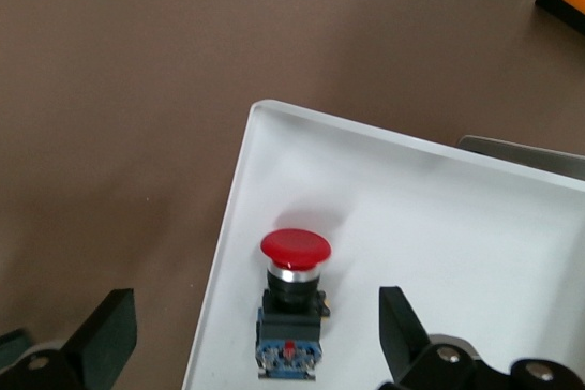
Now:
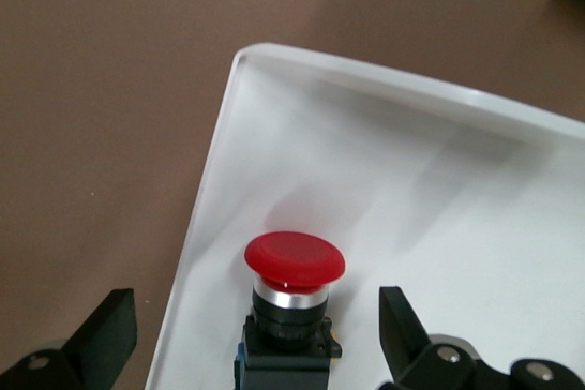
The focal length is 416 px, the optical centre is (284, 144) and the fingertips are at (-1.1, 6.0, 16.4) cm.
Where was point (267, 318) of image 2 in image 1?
[277, 289]
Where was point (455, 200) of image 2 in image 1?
[421, 205]
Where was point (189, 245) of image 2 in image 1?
[222, 240]
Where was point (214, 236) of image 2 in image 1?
[239, 233]
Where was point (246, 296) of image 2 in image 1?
[263, 274]
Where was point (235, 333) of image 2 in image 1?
[256, 301]
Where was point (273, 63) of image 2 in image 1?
[278, 111]
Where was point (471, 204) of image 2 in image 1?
[434, 207]
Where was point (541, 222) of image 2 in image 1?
[491, 221]
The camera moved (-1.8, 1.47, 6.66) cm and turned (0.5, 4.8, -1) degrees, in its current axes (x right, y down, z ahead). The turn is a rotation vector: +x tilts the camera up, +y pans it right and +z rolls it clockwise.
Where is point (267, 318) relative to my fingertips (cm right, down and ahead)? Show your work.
In image 1: (277, 289)
Lens distortion: small
Without the rotation = (277, 289) rotated by (-0.5, -4.8, 1) degrees = (239, 293)
Disparity in x = 239 − 267 = -28 px
Pixels from centre = 239 − 284 = -45 px
Depth = (focal length × move right − pixels from centre × move ahead) ÷ disparity = (416 × (-1.8) − (-45) × 6.66) ÷ (-28) = (-748.8 − (-299.7)) ÷ (-28) = -449.1 ÷ (-28) = 16.0 cm
Right of the camera = (x − centre x) × depth ÷ focal length = (267 − 284) × 16.0 ÷ 416 = -0.7 cm
Down from the camera = (y − centre y) × depth ÷ focal length = (318 − 144) × 16.0 ÷ 416 = 6.7 cm
From the fingertips = (right, down, depth) − fingertips = (-0.7, 6.7, 16.0) − (-1.1, 6.0, 16.4) = (0.4, 0.7, -0.4) cm
Between the fingers? yes
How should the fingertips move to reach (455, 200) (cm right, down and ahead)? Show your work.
In image 1: (421, 205)
Lens distortion: small
Without the rotation = (421, 205) rotated by (-0.5, -4.8, 1) degrees = (382, 209)
Disparity in x = 382 − 455 = -73 px
Pixels from centre = 382 − 284 = 98 px
Depth = (focal length × move right − pixels from centre × move ahead) ÷ disparity = (416 × (-1.8) − 98 × 6.66) ÷ (-73) = (-748.8 − 652.68) ÷ (-73) = -1401.48 ÷ (-73) = 19.2 cm
Right of the camera = (x − centre x) × depth ÷ focal length = (455 − 284) × 19.2 ÷ 416 = 7.9 cm
Down from the camera = (y − centre y) × depth ÷ focal length = (200 − 144) × 19.2 ÷ 416 = 2.6 cm
From the fingertips = (right, down, depth) − fingertips = (7.9, 2.6, 19.2) − (-1.1, 6.0, 16.4) = (9.0, -3.4, 2.8) cm
Between the fingers? no
